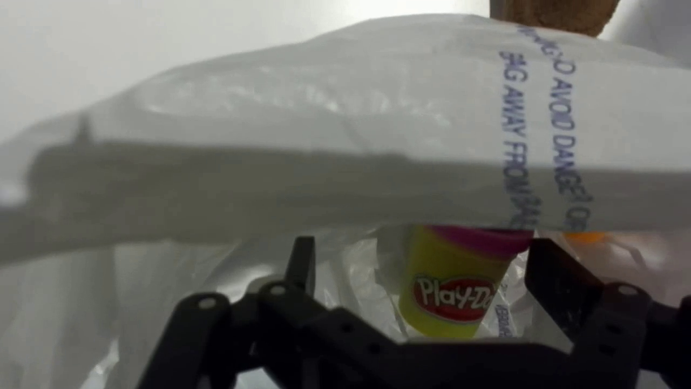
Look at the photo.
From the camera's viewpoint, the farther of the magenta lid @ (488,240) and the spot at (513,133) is the magenta lid @ (488,240).
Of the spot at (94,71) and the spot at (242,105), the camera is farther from the spot at (94,71).
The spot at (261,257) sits 8.2 inches from the camera.
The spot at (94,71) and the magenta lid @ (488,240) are 8.2 inches apart.
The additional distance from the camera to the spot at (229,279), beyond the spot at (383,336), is 4.8 inches.
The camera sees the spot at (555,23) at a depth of 5.3 inches.
